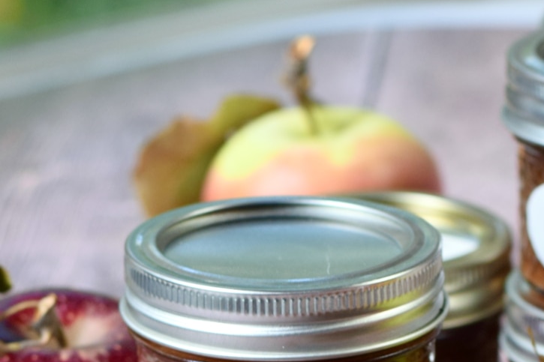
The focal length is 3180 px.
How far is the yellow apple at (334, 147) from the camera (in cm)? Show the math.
Endpoints: (203, 183), (438, 172)
Physical size ≈ 6.7 cm
Size in the image = √((438 - 203)² + (183 - 172)²) = 235 px
Depth = focal length × physical size / size in the image = 3180 × 6.7 / 235 = 90.7 cm
